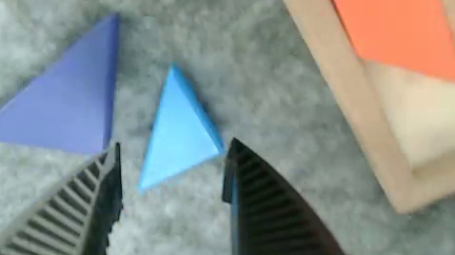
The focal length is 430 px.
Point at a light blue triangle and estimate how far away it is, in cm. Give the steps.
Pixel: (185, 140)
Endpoints: (153, 126), (222, 144)
Span in the image = √((222 − 153)² + (144 − 126)²) = 71 px
Real span ≈ 2.3 cm
Depth = focal length × real span / span in the image = 430 × 2.3 / 71 = 13.9 cm
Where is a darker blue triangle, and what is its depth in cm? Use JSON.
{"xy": [63, 111], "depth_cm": 13.6}
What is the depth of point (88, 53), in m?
0.131
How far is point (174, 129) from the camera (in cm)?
14.1
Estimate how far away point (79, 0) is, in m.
0.134
